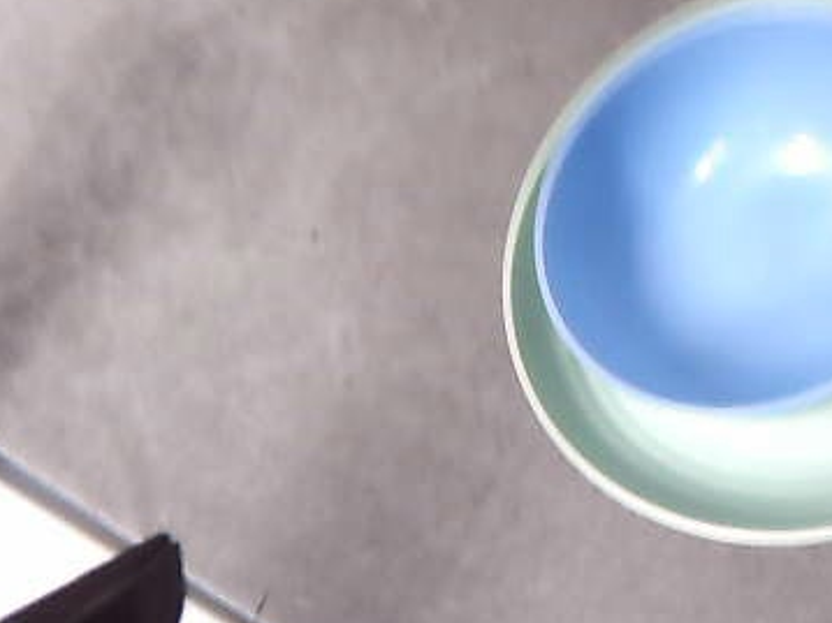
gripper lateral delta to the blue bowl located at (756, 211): right by 6.9cm
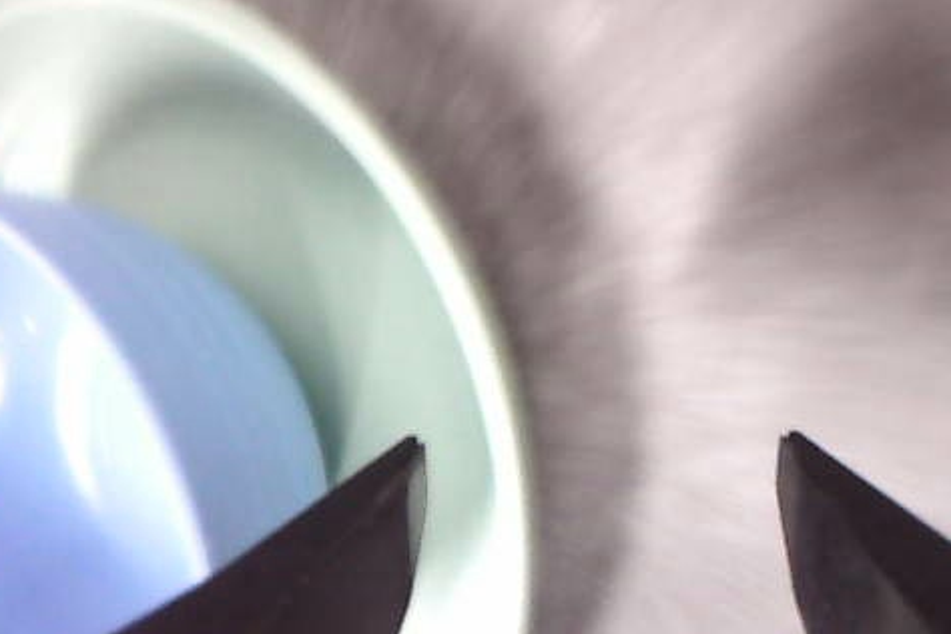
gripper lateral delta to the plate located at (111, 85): left by 10.6cm
